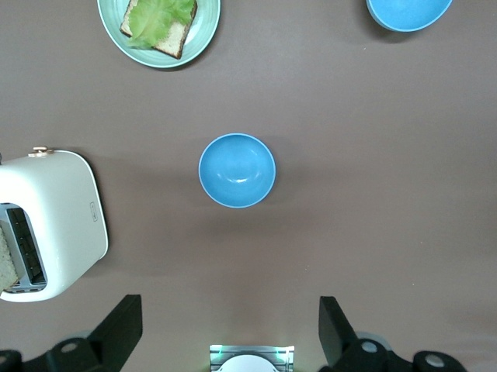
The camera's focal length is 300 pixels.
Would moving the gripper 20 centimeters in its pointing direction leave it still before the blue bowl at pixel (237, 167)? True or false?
True
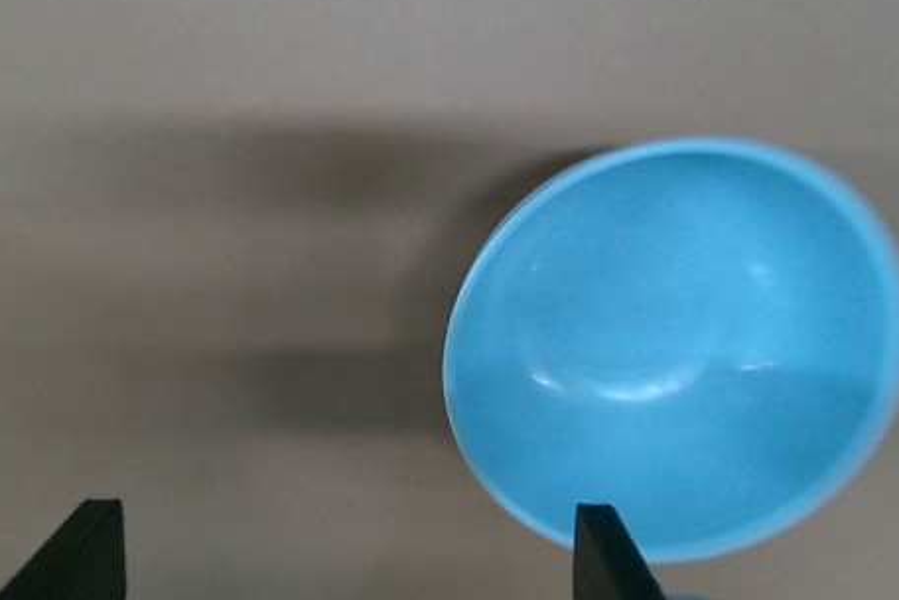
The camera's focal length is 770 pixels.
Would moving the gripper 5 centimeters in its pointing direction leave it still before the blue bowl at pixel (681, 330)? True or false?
True
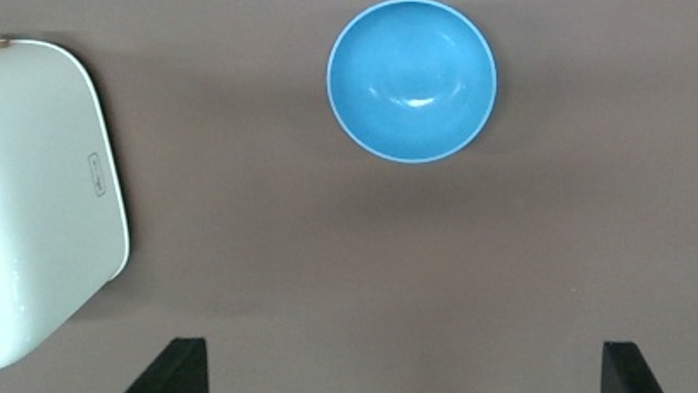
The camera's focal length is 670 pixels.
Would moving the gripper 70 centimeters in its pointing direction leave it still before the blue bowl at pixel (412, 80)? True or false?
False
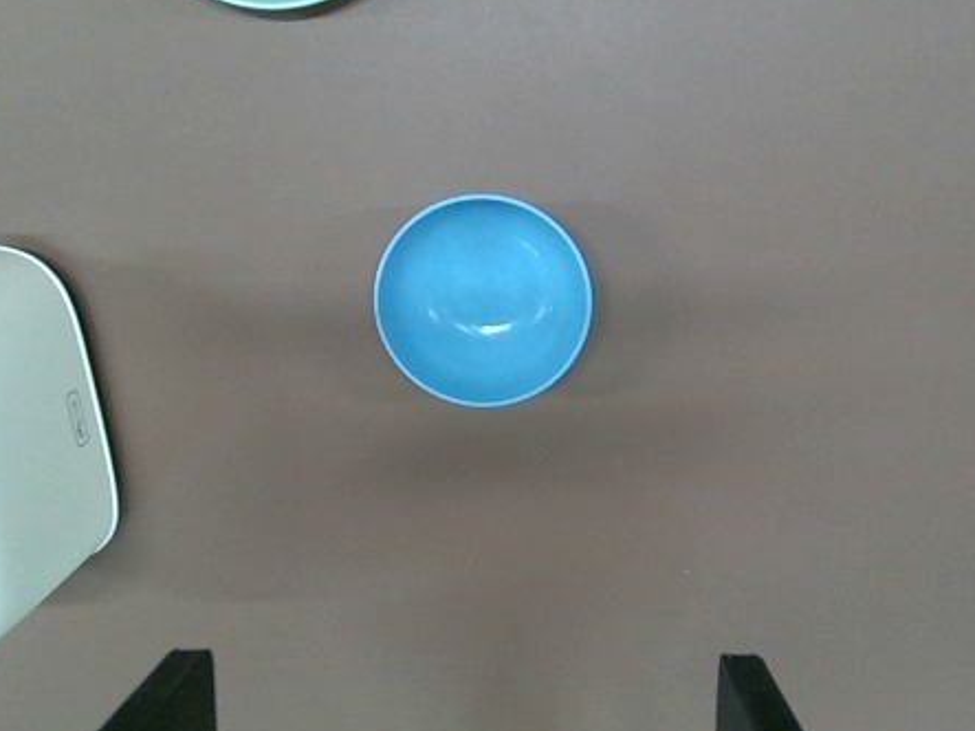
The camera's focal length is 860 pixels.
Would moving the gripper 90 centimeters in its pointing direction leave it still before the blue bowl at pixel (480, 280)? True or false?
False
